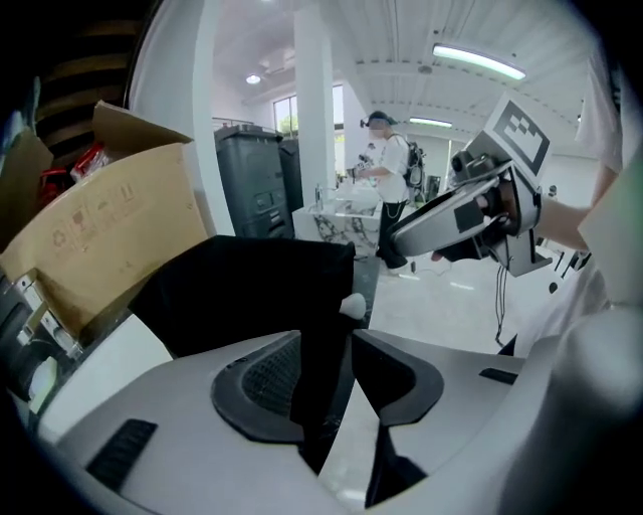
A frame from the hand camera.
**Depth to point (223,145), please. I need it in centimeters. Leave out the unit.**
65.1

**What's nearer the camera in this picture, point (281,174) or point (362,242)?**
point (362,242)

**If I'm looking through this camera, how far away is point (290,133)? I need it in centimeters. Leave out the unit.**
484.9

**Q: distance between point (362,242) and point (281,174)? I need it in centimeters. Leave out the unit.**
86.8

